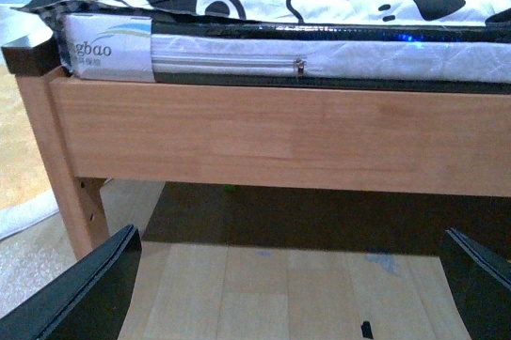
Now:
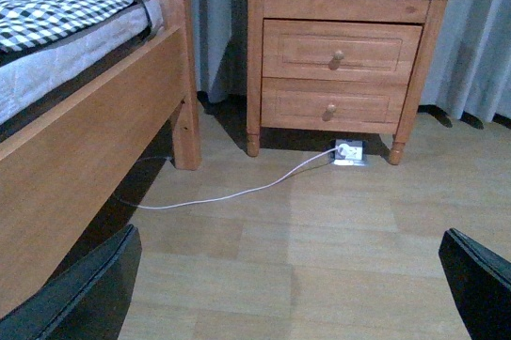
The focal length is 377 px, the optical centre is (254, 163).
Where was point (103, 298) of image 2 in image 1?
on the gripper
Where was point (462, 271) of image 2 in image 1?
on the gripper
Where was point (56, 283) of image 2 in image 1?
on the gripper
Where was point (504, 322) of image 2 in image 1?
on the gripper
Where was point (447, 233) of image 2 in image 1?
on the gripper
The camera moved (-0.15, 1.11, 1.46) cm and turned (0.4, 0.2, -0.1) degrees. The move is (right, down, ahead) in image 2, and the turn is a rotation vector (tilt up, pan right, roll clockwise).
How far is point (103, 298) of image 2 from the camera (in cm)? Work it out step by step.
Match in image 1: it moves with the camera, so can't triangulate
Depth ≈ 8.0 cm
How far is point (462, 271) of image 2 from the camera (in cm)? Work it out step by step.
Match in image 1: it moves with the camera, so can't triangulate
Depth ≈ 9.0 cm
